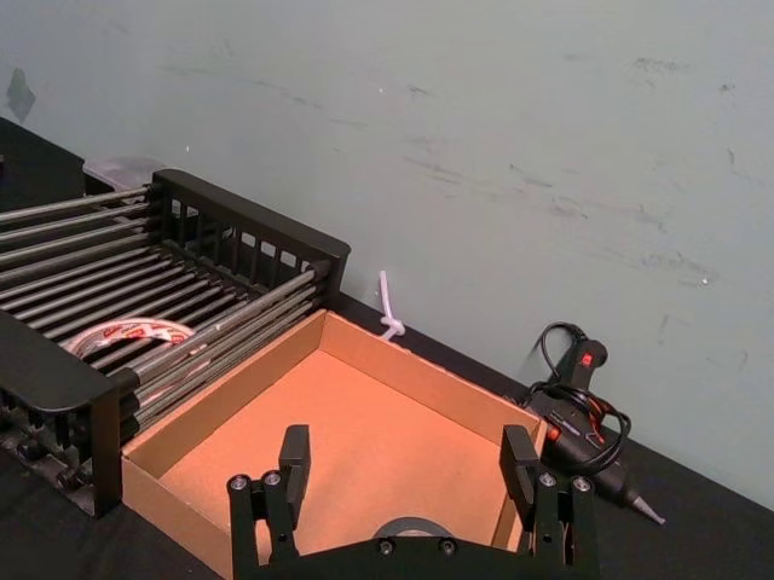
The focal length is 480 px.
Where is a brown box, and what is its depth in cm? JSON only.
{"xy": [404, 434], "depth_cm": 36.0}
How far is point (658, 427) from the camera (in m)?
0.426
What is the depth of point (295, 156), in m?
0.501
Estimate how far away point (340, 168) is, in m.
0.481
